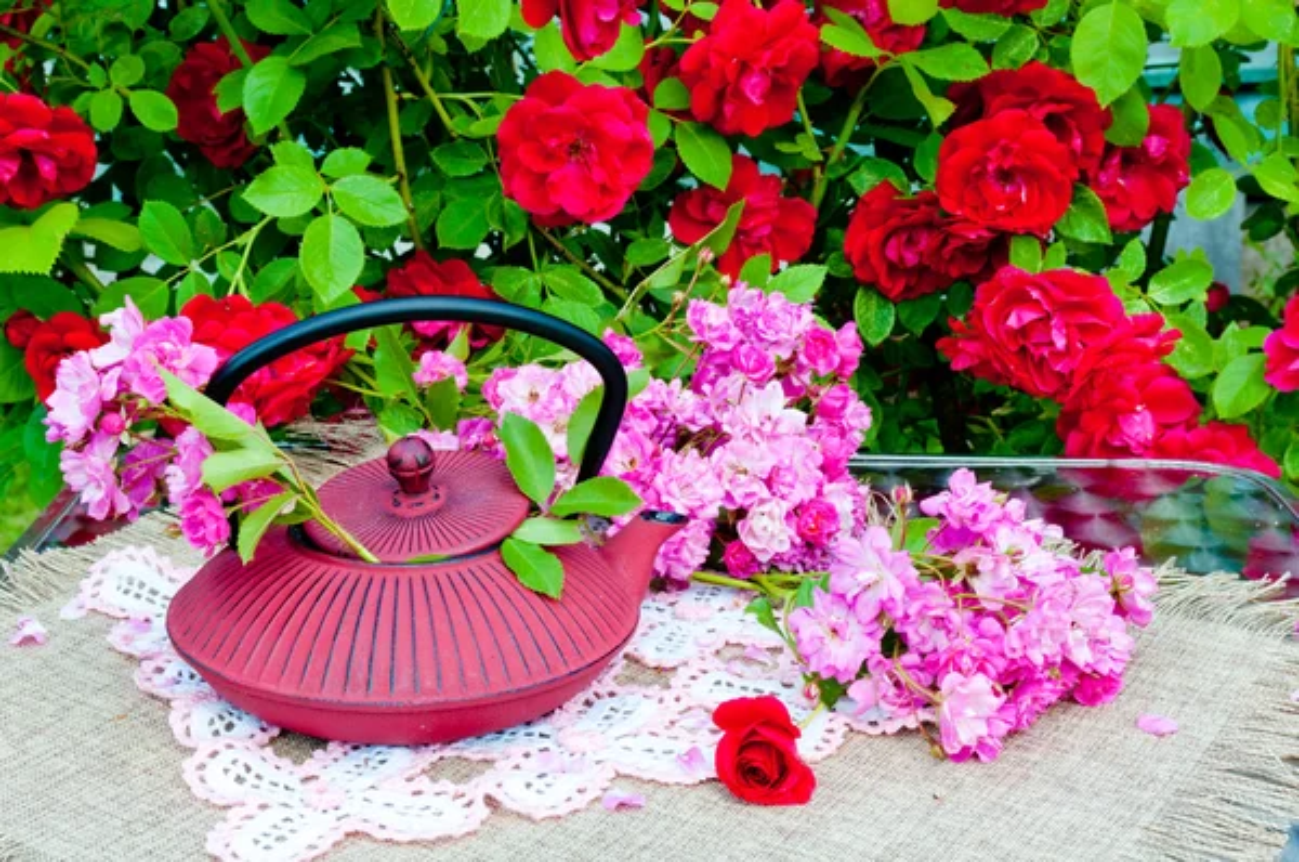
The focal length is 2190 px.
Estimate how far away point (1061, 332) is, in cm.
100.5
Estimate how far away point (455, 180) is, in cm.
110.2
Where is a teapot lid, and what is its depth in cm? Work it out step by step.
Location: (421, 503)
Edges: (304, 525), (525, 497)
Apparent size = √((525 - 304)² + (525 - 497)²) = 223 px
Physical size ≈ 7.8 cm
Depth = focal length · physical size / apparent size = 2190 · 7.8 / 223 = 76.6 cm
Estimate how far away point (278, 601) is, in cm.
74.9
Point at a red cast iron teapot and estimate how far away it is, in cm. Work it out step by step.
Location: (397, 605)
Edges: (206, 678), (613, 436)
Apparent size = √((613 - 206)² + (678 - 436)²) = 474 px
Physical size ≈ 16.1 cm
Depth = focal length · physical size / apparent size = 2190 · 16.1 / 474 = 74.4 cm
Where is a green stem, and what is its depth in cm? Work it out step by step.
Location: (397, 141)
Edges: (375, 14), (416, 247)
Apparent size = √((416 - 375)² + (247 - 14)²) = 237 px
Physical size ≈ 11.9 cm
Depth = focal length · physical size / apparent size = 2190 · 11.9 / 237 = 110.0 cm
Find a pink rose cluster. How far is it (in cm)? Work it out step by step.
Location: (973, 622)
Edges: (791, 631), (1150, 609)
Apparent size = √((1150 - 791)² + (631 - 609)²) = 360 px
Physical size ≈ 12.7 cm
Depth = focal length · physical size / apparent size = 2190 · 12.7 / 360 = 77.3 cm
